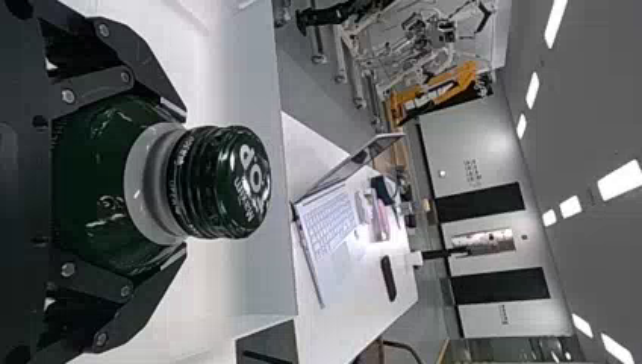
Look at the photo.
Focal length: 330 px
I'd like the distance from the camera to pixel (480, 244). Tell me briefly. Close to 283.7 inches.
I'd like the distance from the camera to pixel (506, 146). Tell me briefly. Close to 287.8 inches.
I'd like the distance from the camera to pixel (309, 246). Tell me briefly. Close to 28.1 inches.
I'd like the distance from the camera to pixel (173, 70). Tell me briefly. Close to 12.9 inches.
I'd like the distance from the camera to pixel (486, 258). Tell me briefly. Close to 284.5 inches.
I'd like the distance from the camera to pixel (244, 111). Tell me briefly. Close to 14.1 inches.
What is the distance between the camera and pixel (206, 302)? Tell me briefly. That's 11.7 inches.
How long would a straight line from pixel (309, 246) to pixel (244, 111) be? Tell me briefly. About 16.6 inches apart.
